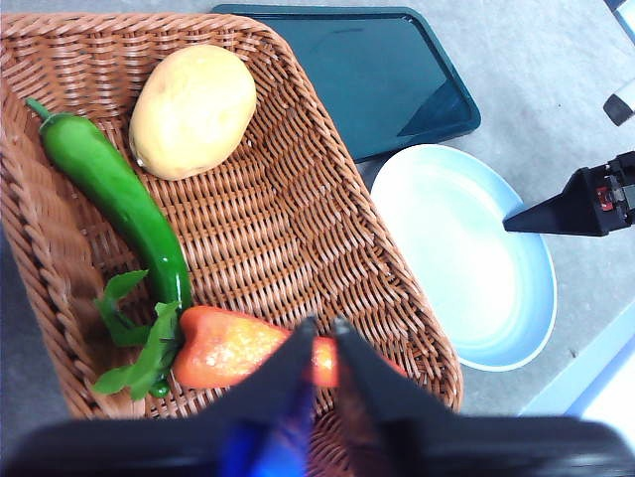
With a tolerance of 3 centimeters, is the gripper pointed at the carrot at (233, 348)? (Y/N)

N

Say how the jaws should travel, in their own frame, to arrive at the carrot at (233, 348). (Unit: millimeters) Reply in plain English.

In the end effector's own frame, reaching the carrot at (233, 348) takes a move of 44 millimeters left, 53 millimeters down and 70 millimeters forward.

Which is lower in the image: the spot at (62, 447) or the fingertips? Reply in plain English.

The spot at (62, 447) is lower in the image.

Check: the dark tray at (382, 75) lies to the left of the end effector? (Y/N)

N

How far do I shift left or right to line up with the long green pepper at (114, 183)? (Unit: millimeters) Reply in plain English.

The left/right displacement of the long green pepper at (114, 183) relative to the tool tip is 114 millimeters left.

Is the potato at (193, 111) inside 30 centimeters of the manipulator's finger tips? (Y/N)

Y

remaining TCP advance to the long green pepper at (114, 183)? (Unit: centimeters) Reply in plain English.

The forward offset of the long green pepper at (114, 183) from the gripper's fingertips along the gripper's axis is 12.5 centimeters.

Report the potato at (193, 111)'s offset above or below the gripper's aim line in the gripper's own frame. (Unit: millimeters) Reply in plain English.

For the arm to point straight at the potato at (193, 111), its up/down shift in the gripper's own frame is 50 millimeters up.

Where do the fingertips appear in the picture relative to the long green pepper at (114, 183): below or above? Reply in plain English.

In the picture, the fingertips are below the long green pepper at (114, 183).

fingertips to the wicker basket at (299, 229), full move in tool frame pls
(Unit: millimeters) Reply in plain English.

The TCP reaches the wicker basket at (299, 229) after a tool-frame translation of 18 millimeters left, 33 millimeters down and 186 millimeters forward.

